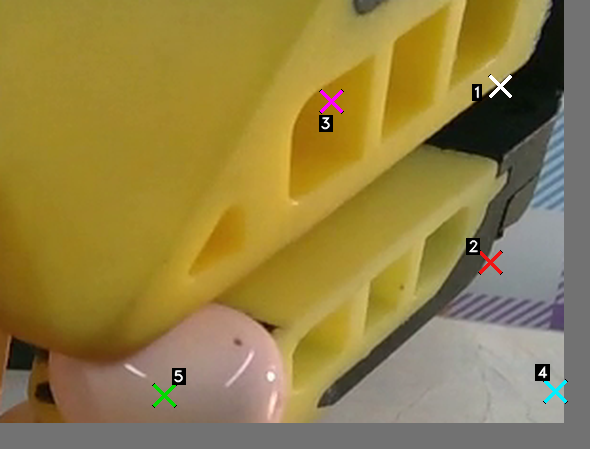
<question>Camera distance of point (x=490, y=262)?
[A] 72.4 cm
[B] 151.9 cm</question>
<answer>[A]</answer>
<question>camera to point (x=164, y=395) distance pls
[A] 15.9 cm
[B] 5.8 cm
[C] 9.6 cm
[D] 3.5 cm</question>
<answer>[B]</answer>
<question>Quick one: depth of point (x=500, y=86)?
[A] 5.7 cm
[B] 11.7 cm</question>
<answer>[B]</answer>
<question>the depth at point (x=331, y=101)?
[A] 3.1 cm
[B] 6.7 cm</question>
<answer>[B]</answer>
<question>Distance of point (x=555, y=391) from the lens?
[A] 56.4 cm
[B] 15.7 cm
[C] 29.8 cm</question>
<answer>[A]</answer>
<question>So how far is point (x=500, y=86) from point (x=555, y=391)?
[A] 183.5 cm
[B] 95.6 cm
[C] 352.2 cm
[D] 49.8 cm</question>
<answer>[D]</answer>
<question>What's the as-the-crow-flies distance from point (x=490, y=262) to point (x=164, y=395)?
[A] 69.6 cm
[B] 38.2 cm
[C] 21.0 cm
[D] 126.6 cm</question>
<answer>[A]</answer>
